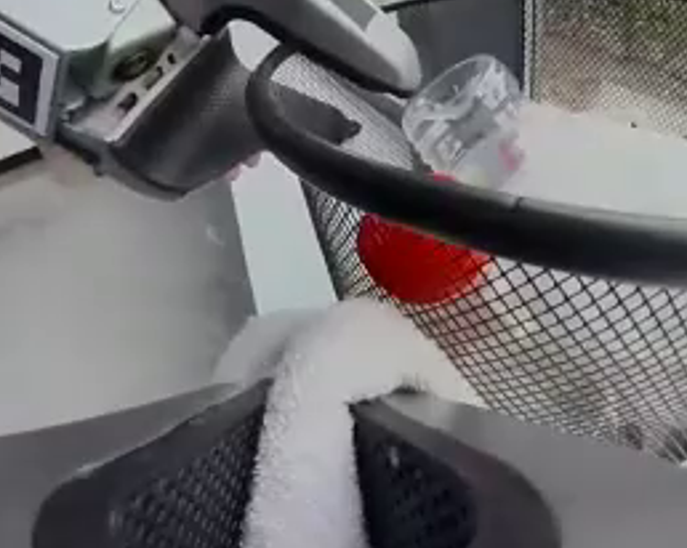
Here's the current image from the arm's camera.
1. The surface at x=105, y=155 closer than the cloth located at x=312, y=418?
No.
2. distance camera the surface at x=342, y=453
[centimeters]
Its depth is about 9.4 centimeters.
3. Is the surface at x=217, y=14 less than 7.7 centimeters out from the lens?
No.
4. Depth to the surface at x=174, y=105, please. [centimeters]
About 12.6 centimeters.
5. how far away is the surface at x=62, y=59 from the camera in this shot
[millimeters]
It's 78 millimeters away.
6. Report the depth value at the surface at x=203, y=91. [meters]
Somewhere near 0.129 meters.
